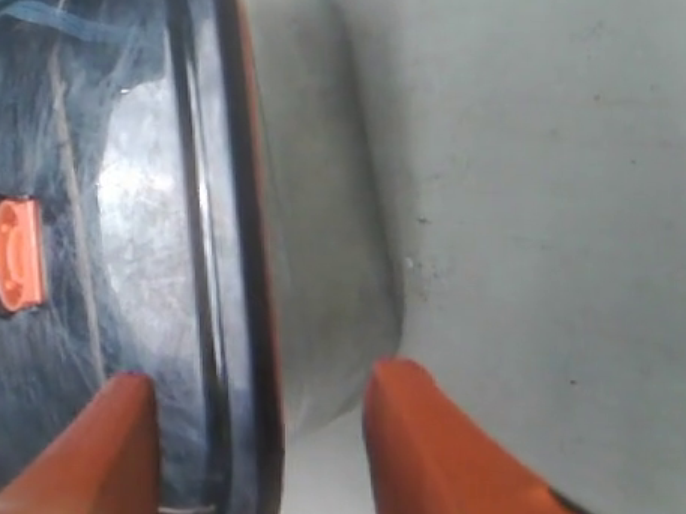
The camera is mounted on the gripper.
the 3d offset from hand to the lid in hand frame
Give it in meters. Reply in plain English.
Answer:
Approximately 0.044 metres left, 0.017 metres up and 0.056 metres forward.
